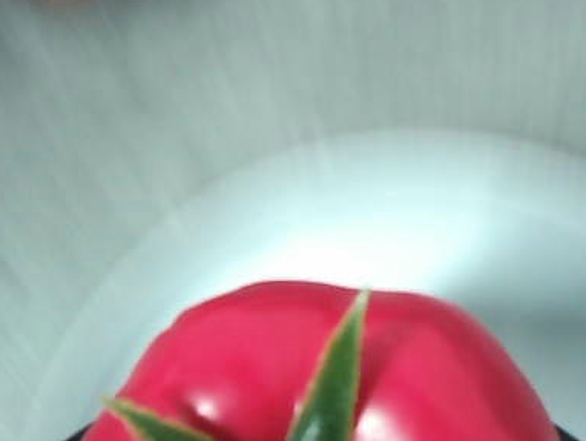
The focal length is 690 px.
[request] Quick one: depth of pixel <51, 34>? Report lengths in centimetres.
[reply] approx. 23.4 centimetres
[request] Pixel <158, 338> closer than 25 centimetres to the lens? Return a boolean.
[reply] true
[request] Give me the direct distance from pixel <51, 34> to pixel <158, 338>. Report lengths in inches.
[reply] approx. 6.4 inches
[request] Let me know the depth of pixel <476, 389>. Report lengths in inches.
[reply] approx. 3.4 inches
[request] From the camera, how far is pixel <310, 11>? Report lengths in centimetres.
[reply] approx. 20.5 centimetres
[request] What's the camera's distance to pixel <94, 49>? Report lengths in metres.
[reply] approx. 0.227 metres
